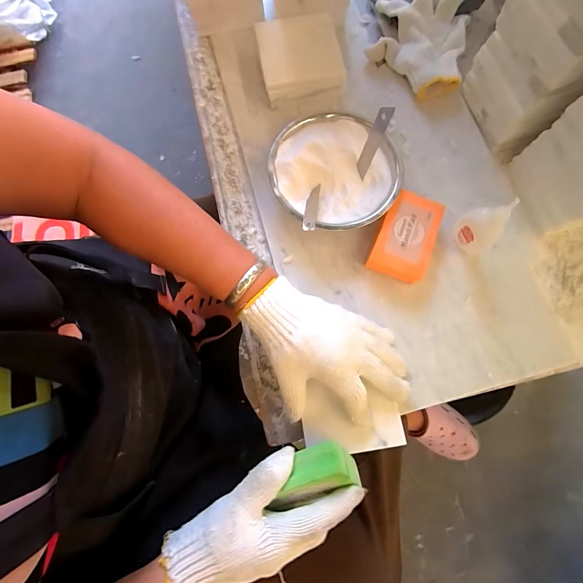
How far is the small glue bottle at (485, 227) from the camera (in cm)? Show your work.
Edges: (458, 246), (516, 199)
Actual span ≈ 8.2 cm
Apparent span = sqrt((516 - 458)^2 + (246 - 199)^2) = 75 px
Focal length ≈ 320 px
Depth = focal length * actual span / apparent span = 320 * 8.2 / 75 = 35.0 cm
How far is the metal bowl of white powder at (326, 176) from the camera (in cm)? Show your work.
Edges: (268, 168), (401, 169)
Actual span ≈ 15.9 cm
Apparent span = sqrt((401 - 268)^2 + (169 - 168)^2) = 133 px
Depth = focal length * actual span / apparent span = 320 * 15.9 / 133 = 38.3 cm
